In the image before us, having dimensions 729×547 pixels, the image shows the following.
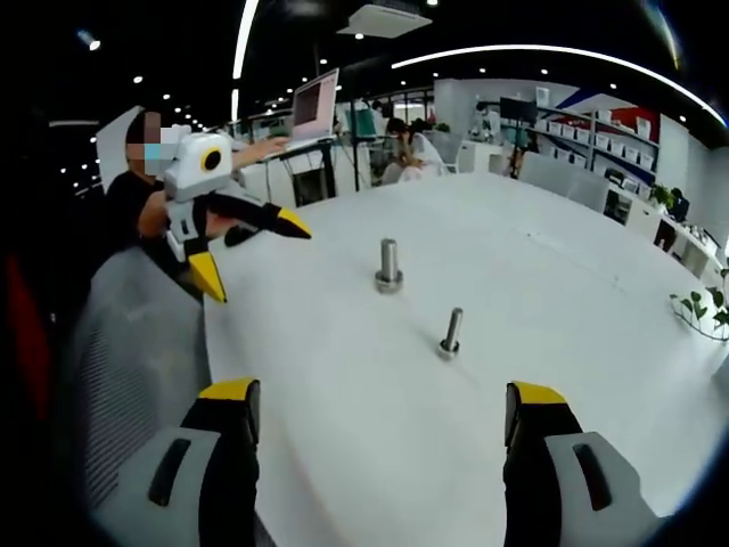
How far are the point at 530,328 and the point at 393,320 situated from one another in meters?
0.165

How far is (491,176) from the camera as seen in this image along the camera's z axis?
0.936 meters

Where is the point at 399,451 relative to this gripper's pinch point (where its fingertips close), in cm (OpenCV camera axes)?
(1.6, 7.1, 2.5)

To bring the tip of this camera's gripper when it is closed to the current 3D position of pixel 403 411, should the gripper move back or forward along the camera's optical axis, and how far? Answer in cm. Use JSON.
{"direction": "forward", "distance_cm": 5.4}

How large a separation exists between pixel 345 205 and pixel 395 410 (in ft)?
1.733

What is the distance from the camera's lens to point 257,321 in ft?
0.900

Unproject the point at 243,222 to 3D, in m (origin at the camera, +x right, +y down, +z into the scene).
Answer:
(-0.156, -0.067, 0.255)

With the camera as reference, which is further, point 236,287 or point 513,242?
point 513,242

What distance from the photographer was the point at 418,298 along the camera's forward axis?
11.68 inches

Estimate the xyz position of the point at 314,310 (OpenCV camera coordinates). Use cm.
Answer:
(-7.2, 3.9, 28.9)

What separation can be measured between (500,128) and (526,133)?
474 millimetres

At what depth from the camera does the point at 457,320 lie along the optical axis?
0.638 feet

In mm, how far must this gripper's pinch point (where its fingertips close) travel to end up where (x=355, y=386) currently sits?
87

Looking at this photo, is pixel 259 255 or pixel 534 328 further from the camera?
pixel 259 255

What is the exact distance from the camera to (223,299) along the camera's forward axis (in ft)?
0.539

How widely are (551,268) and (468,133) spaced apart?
4.571 m

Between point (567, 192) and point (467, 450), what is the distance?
3.429 ft

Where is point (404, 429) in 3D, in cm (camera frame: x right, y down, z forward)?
(2.5, 12.1, 16.6)

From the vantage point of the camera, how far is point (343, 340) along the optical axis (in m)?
0.249

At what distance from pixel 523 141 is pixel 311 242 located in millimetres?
4153

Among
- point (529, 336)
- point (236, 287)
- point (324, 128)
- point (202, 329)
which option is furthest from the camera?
point (324, 128)

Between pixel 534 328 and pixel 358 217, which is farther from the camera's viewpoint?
pixel 358 217

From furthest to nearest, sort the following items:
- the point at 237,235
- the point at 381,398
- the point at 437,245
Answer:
the point at 237,235
the point at 437,245
the point at 381,398

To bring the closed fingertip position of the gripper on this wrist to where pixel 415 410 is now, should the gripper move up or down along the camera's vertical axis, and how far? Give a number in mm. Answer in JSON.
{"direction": "down", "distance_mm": 49}

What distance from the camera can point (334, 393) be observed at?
197 mm

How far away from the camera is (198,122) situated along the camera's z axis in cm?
350.1

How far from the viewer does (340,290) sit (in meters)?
0.318
